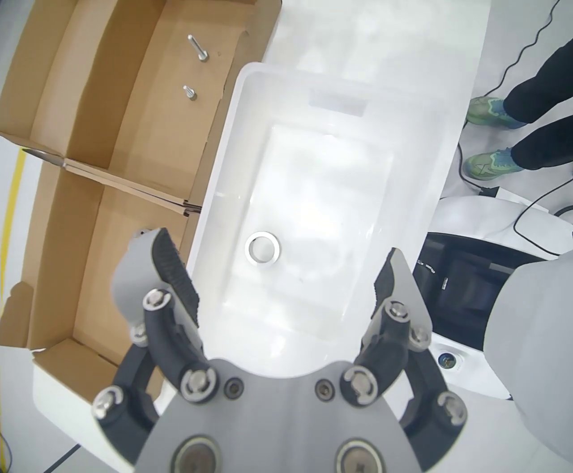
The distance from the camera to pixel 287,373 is 301mm.
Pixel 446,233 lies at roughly 615mm from the camera.
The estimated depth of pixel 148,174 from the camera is 334mm.
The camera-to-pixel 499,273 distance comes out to 603mm.
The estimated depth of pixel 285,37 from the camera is 293mm.
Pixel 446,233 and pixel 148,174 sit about 762mm from each other.
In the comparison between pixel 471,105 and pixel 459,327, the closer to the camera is pixel 459,327.
